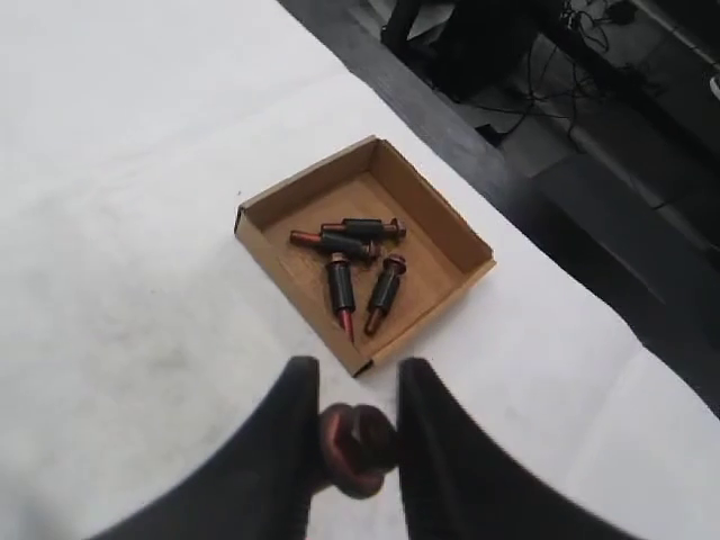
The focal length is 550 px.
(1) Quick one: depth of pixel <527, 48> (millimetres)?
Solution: Depth: 1960 millimetres.
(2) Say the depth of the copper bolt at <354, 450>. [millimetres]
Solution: Approximately 103 millimetres.
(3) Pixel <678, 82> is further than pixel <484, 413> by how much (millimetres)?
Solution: That's about 1697 millimetres.
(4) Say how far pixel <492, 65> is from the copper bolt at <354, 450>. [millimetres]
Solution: roughly 1843 millimetres
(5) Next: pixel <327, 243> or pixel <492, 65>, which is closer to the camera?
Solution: Pixel <327, 243> is closest.
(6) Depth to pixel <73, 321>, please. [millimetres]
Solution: It's 368 millimetres away.
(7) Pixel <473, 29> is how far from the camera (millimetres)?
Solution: Roughly 1630 millimetres.
